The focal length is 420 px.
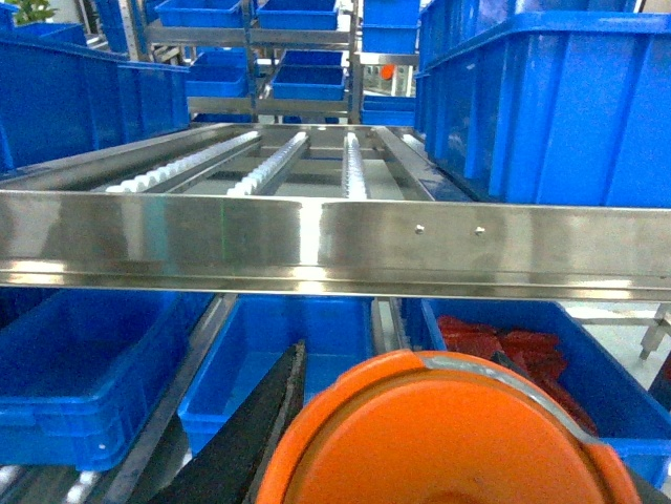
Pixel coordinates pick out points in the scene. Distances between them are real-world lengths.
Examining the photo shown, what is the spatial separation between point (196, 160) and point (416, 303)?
62.0 centimetres

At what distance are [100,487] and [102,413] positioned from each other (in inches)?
5.19

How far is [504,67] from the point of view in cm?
38.3

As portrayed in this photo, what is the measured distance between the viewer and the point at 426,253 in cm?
39.8

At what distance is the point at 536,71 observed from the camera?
358 millimetres

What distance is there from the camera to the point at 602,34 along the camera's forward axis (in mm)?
338

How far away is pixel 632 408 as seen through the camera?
76.9cm

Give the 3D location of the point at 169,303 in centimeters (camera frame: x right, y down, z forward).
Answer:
(-43.8, 10.7, 105.4)

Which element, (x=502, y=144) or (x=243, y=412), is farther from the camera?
(x=502, y=144)

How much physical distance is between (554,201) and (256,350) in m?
0.848

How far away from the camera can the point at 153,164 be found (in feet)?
2.555

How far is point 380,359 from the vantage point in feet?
0.241

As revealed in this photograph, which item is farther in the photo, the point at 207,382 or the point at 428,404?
the point at 207,382

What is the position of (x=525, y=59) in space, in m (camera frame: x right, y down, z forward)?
(0.155, -0.173, 0.359)

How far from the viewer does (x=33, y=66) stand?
56.2 centimetres

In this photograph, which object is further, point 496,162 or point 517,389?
point 496,162

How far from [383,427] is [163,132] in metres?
1.124

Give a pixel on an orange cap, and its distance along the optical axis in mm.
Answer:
(452, 441), 67 mm
